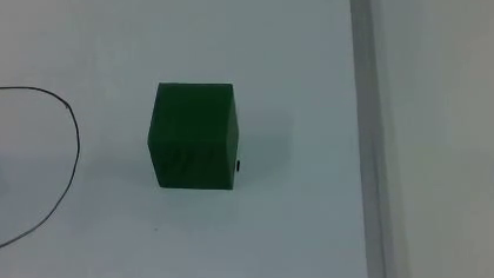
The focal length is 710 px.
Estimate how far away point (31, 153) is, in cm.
49.8
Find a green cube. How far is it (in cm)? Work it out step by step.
Pixel: (194, 120)
Opposite edges: (193, 84), (193, 187)
Apparent size = 187 - 84 = 103 px
Actual size ~ 6.7 cm
Depth = focal length * actual size / apparent size = 710 * 6.7 / 103 = 46.2 cm
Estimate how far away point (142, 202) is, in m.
0.465
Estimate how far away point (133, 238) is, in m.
0.447
